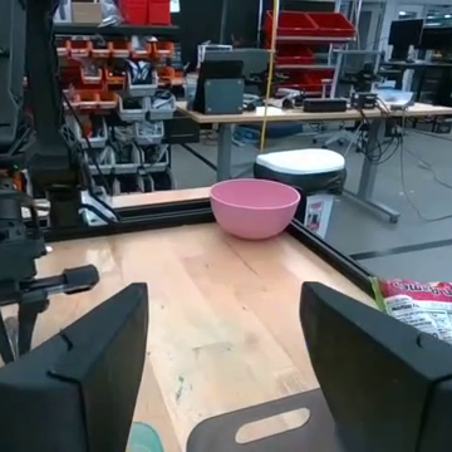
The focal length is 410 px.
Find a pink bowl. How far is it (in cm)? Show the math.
Position in the image: (255, 219)
Endpoints: (211, 206), (294, 212)
Size in pixels = √((294 − 211)² + (212 − 206)²) = 83 px
Real size ≈ 13.2 cm
Depth = focal length × real size ÷ size in pixels = 410 × 13.2 ÷ 83 = 65.2 cm
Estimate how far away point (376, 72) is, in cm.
323.1
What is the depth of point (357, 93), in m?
2.73
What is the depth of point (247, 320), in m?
0.48
